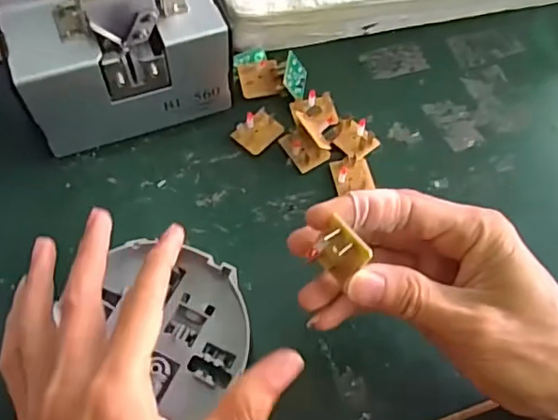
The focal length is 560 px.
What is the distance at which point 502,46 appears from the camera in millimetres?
433

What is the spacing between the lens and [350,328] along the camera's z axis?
0.32m

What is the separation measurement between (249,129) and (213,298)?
0.12m

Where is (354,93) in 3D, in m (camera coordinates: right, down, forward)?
(0.055, -0.085, 0.408)

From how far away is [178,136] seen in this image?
0.38 meters

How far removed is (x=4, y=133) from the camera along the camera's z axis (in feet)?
1.31

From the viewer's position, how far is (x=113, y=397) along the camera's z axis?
0.723ft

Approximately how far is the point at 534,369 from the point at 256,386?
117mm

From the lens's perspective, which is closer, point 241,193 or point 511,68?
point 241,193

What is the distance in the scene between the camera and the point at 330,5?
357 mm

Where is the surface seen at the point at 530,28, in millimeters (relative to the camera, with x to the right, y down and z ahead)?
(200, -144, 448)

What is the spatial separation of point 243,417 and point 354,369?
95 mm

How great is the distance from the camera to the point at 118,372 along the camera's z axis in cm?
22.7

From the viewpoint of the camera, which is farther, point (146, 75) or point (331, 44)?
point (331, 44)

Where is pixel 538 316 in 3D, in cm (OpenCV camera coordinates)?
(11.1, 4.5, 24.0)

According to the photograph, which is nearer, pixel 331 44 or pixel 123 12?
pixel 123 12

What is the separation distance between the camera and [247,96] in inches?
15.63

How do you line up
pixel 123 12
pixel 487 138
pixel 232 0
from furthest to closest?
pixel 487 138, pixel 232 0, pixel 123 12

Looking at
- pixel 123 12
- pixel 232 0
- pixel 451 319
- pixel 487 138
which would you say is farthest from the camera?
pixel 487 138

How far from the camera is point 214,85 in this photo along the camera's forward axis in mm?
366

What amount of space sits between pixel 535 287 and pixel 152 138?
0.837ft

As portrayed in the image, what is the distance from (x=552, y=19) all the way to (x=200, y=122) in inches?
11.70

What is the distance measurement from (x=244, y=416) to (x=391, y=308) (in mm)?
78
